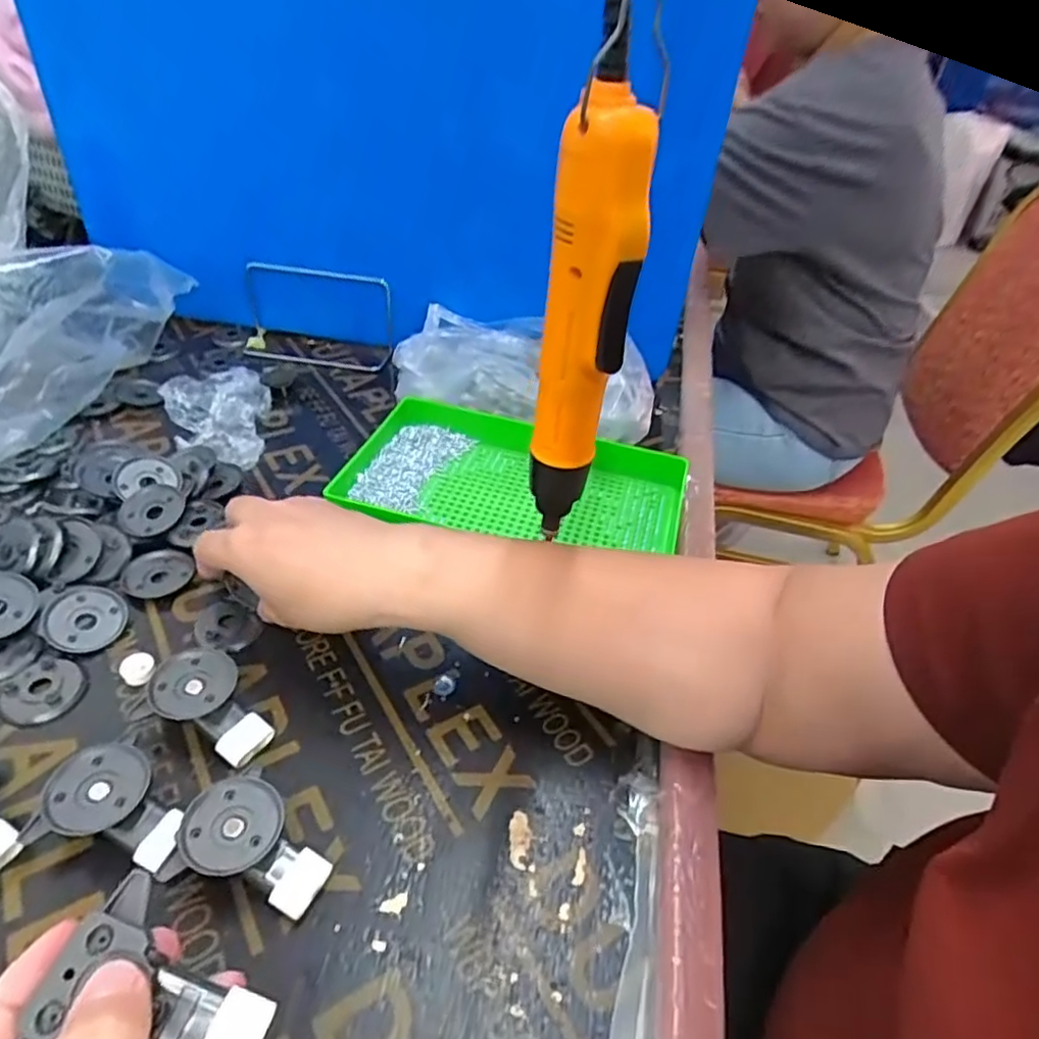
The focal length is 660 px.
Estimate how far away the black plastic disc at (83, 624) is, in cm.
40.6
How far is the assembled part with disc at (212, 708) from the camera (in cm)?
35.5
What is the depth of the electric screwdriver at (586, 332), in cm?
29.7
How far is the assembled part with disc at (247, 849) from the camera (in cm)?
30.4
